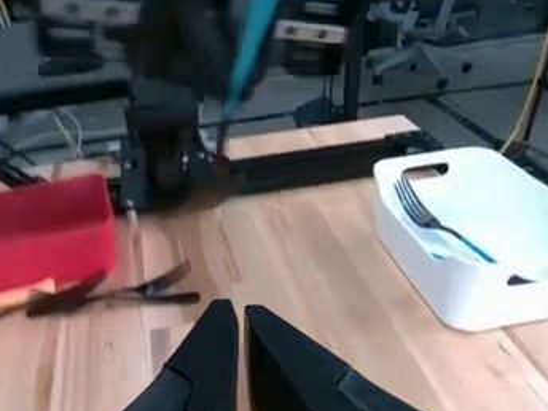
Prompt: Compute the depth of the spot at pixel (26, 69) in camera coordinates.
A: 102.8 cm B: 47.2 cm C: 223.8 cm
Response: A: 102.8 cm

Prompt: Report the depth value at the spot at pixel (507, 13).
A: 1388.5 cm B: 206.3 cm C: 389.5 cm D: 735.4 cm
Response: C: 389.5 cm

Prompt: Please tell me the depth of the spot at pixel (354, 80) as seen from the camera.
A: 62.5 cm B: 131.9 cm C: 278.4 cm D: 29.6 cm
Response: C: 278.4 cm

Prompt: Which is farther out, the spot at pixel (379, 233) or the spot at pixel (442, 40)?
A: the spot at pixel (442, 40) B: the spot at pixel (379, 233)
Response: A: the spot at pixel (442, 40)

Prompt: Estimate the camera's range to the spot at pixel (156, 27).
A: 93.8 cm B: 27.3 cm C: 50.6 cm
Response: B: 27.3 cm

